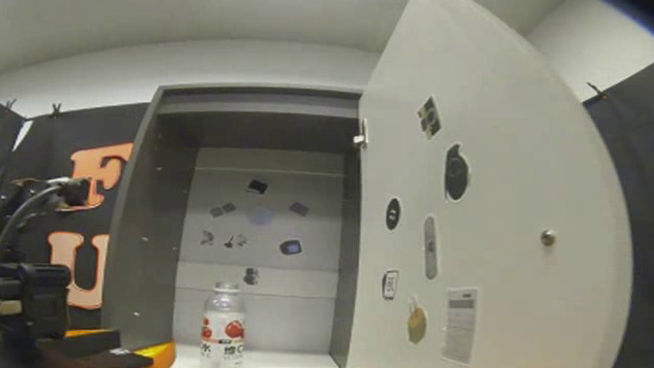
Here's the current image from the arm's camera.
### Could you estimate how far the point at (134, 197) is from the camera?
41.5 centimeters from the camera.

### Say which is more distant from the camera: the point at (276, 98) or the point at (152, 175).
It would be the point at (276, 98).

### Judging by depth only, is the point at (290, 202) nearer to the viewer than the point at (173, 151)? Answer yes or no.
no

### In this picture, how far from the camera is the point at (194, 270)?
About 62.1 centimeters from the camera.

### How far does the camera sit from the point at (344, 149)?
It's roughly 73.8 centimeters from the lens.

